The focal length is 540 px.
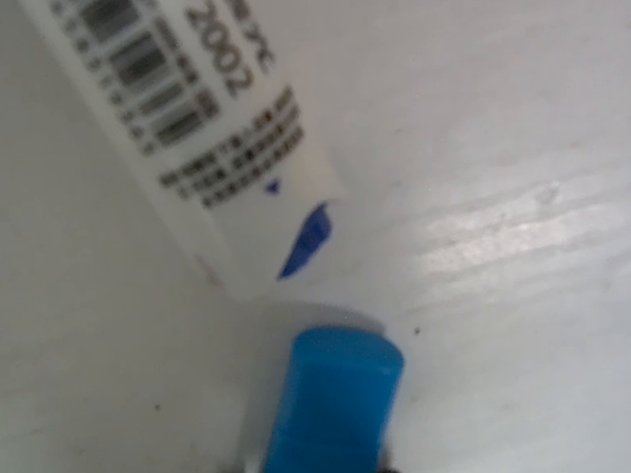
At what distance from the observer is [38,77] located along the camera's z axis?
0.201ft

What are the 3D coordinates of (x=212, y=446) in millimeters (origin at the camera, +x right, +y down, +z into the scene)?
(-17, 32, 91)

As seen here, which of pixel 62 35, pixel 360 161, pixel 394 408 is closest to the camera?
pixel 62 35

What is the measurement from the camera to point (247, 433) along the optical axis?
0.297ft

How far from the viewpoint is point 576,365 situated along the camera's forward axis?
0.086 m

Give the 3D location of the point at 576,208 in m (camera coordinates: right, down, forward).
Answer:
(0.035, -0.004, 0.072)

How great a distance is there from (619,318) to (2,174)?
0.087 m

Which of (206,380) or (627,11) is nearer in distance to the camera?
(627,11)

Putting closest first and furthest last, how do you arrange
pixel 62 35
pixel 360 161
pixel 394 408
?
pixel 62 35 → pixel 360 161 → pixel 394 408

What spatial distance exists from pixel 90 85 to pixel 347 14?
0.094 feet

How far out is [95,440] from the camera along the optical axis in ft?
0.293

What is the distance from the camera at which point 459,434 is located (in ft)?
0.303

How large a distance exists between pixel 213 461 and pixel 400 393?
0.033 m

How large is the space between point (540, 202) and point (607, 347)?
0.028 m

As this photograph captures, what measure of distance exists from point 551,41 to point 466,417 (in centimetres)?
5.7

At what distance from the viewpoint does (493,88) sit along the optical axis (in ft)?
0.210

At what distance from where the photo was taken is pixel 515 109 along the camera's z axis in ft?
0.215

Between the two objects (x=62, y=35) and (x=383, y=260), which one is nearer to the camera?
(x=62, y=35)

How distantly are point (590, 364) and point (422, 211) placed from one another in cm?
3.8

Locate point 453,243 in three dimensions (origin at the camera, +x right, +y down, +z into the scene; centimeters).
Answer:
(1.9, 0.1, 7.5)

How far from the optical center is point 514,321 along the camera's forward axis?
8.2 cm

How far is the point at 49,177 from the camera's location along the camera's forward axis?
0.067m

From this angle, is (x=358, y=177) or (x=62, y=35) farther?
(x=358, y=177)
